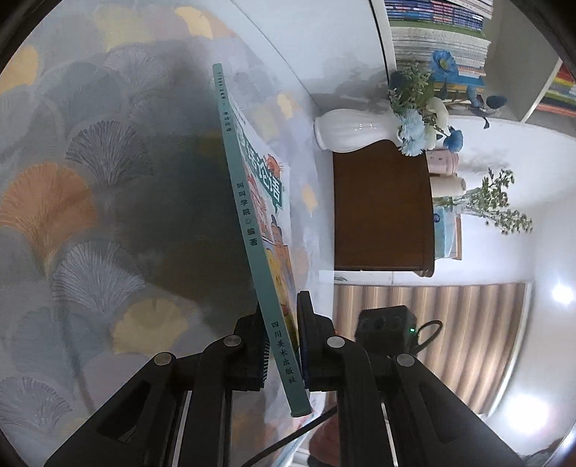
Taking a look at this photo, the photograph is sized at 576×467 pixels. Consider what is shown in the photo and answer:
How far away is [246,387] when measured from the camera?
0.067m

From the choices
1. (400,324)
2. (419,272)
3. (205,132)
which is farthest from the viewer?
(419,272)

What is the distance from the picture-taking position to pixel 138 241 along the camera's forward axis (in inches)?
4.12

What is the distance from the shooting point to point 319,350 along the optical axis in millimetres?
79

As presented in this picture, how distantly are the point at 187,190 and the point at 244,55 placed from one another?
0.192 meters

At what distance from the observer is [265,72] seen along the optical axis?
24.5 centimetres

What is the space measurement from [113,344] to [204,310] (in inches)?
2.87

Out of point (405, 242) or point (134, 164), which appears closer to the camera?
point (134, 164)

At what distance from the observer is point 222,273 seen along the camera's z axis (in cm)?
16.9

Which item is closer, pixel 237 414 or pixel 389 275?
pixel 237 414

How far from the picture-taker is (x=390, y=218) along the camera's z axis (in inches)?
18.67

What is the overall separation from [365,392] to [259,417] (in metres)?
0.228

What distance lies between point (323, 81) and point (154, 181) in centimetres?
39.9

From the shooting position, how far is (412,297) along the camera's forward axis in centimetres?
151.0

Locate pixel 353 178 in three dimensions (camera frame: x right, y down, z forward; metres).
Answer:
(0.157, -0.131, 0.518)

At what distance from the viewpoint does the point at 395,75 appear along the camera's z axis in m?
0.305

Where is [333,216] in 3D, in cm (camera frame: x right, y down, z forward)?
(10.7, -4.0, 51.9)

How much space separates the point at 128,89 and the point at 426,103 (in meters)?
0.451

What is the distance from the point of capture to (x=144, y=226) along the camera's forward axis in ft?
0.357

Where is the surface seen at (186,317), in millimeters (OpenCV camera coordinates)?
(-67, 56, 132)

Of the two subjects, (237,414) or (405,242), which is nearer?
(237,414)

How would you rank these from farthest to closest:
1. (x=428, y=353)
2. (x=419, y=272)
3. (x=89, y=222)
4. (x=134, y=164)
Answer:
1. (x=428, y=353)
2. (x=419, y=272)
3. (x=134, y=164)
4. (x=89, y=222)

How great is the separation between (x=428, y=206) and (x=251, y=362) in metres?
0.503
